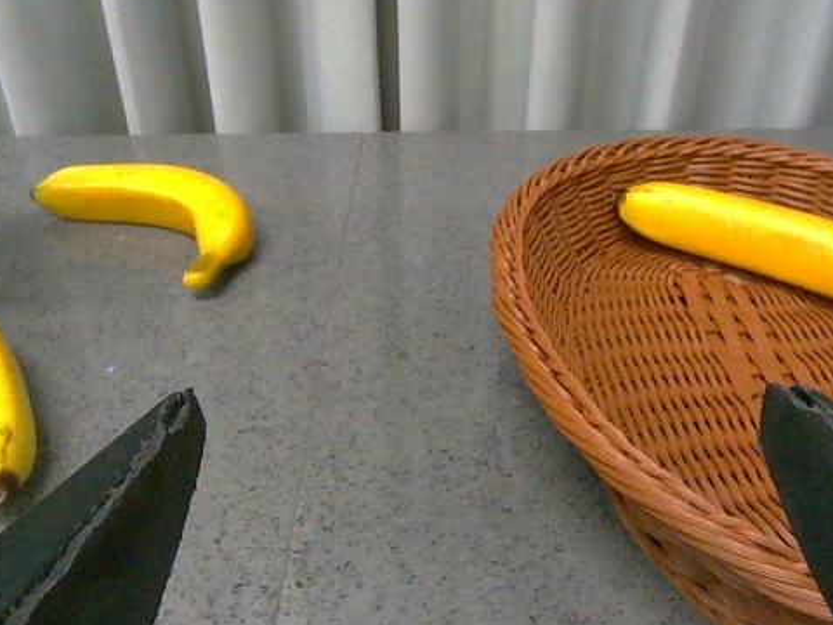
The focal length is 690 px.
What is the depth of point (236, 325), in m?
0.378
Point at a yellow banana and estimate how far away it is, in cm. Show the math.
Location: (826, 257)
Opposite edges: (784, 281), (807, 212)
Size in pixels = √((807 − 784)² + (281 − 212)²) = 73 px
Physical size ≈ 3.9 cm
Distance from the camera = focal length × physical size / size in pixels = 690 × 3.9 / 73 = 36.9 cm
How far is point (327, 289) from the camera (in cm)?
40.8
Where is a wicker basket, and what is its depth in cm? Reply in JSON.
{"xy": [649, 346], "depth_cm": 33.8}
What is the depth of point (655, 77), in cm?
63.7
